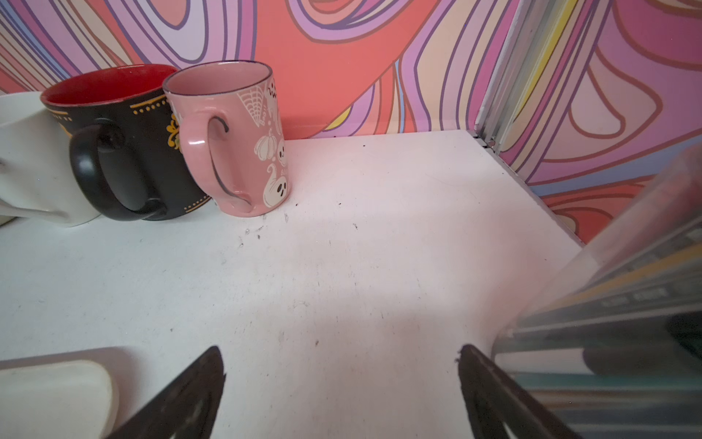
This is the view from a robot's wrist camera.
Query: Estimate the camera's range to the spot at pixel (526,258).
Result: around 218 millimeters
Query: How much distance separates the camera from the spot at pixel (127,259)?
Result: around 224 millimeters
Query: does the spot at pixel (545,70) sit closer to the lens than the spot at pixel (154,304) does
Result: no
Query: Looking at this photo, what's the depth of the spot at pixel (520,244)?
Result: around 228 millimeters
Query: Depth estimate for the spot at pixel (391,341), please.
Result: around 171 millimeters
Query: What's the z-distance of the spot at pixel (298,396) from the camera?
Result: around 150 millimeters
